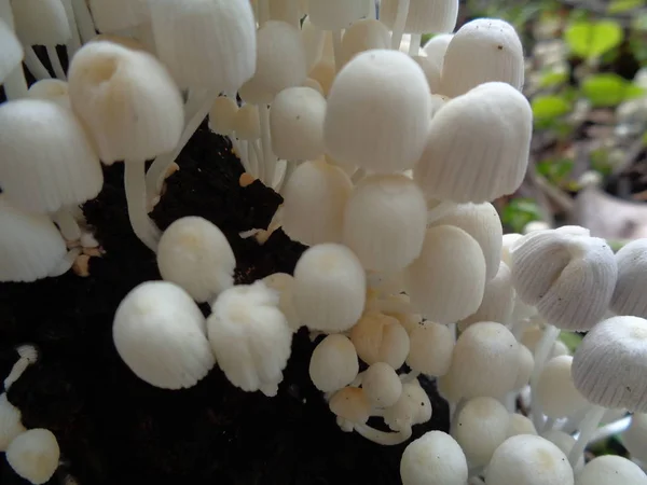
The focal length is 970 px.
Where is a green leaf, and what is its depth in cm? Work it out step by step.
Position in the image: (593, 38)
Edge pixels: (565, 40), (623, 33)
Size in the image = √((623 - 565)² + (40 - 33)²) = 58 px
True size ≈ 1.7 cm
Depth = focal length · true size / size in the image = 970 · 1.7 / 58 = 28.4 cm
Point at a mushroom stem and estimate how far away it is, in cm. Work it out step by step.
Position in the image: (192, 125)
Edge pixels: (148, 199), (208, 91)
Size in the image = √((208 - 148)² + (199 - 91)²) = 124 px
True size ≈ 1.2 cm
Depth = focal length · true size / size in the image = 970 · 1.2 / 124 = 9.4 cm
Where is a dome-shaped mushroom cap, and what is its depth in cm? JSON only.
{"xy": [379, 112], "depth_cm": 7.9}
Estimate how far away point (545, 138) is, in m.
0.304
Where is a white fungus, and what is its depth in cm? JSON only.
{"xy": [250, 337], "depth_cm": 8.2}
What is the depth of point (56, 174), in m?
0.080
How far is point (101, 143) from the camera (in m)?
0.081
